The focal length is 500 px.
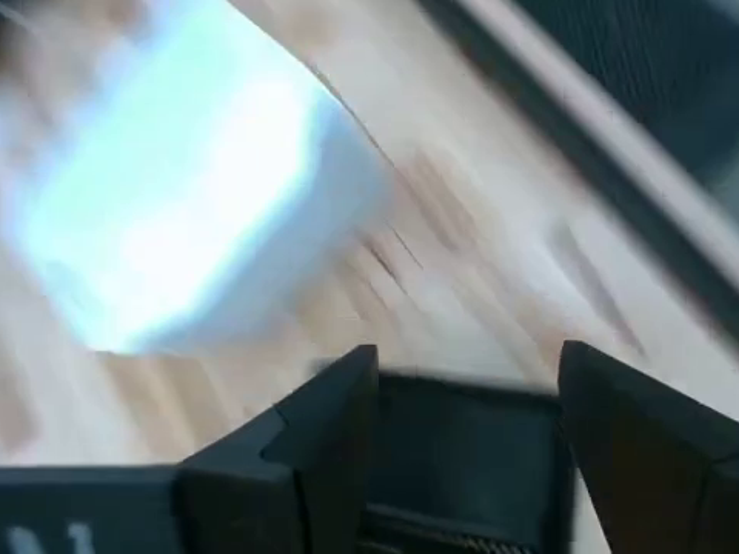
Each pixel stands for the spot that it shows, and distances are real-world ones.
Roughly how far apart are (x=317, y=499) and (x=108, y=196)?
30.4cm

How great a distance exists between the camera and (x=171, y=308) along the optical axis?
0.294 m

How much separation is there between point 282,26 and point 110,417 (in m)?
0.363

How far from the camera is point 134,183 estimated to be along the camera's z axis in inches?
12.32

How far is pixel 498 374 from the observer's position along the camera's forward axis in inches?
12.85

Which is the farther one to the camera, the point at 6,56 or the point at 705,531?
the point at 6,56

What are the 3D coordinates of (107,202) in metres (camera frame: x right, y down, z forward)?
(-0.158, -0.045, 0.317)

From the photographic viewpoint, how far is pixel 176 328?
0.984ft

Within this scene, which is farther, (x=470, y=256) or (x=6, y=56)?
(x=6, y=56)

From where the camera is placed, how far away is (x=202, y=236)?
294 mm

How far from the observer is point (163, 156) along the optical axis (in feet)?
1.008

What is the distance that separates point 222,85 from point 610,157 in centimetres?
24.2

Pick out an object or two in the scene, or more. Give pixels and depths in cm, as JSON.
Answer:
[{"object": "black basket", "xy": [461, 453], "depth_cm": 32.3}]

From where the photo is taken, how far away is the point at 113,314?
29.6 centimetres

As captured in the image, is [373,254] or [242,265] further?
[373,254]

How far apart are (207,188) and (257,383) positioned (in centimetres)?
16.8

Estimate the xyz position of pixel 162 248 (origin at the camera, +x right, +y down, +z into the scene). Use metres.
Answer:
(-0.119, -0.017, 0.301)

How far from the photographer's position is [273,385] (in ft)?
1.282
